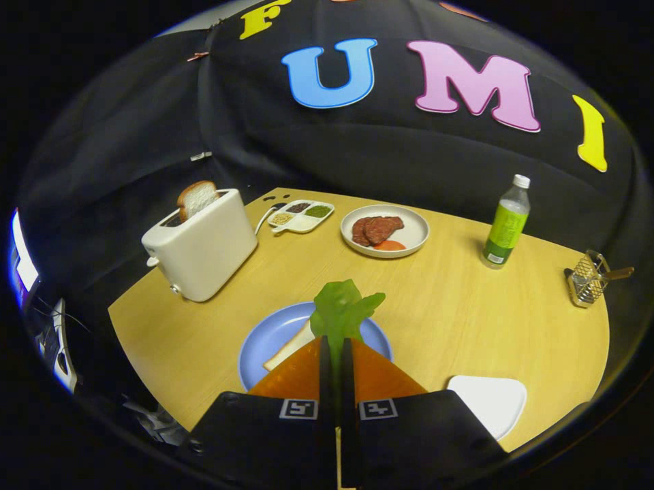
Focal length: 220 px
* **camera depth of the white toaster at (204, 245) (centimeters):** 35.1
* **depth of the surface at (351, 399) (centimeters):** 7.0
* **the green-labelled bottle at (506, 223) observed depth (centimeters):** 30.2
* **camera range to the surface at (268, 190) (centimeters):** 92.1
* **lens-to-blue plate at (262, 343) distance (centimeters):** 27.8
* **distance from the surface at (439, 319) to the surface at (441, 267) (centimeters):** 13.6
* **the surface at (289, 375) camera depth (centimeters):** 9.0
